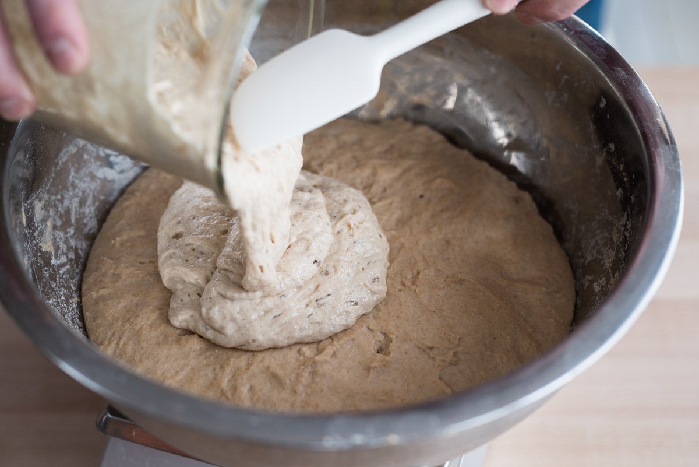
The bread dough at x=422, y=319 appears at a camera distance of 0.457m.
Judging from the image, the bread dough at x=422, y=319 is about 0.240m long.
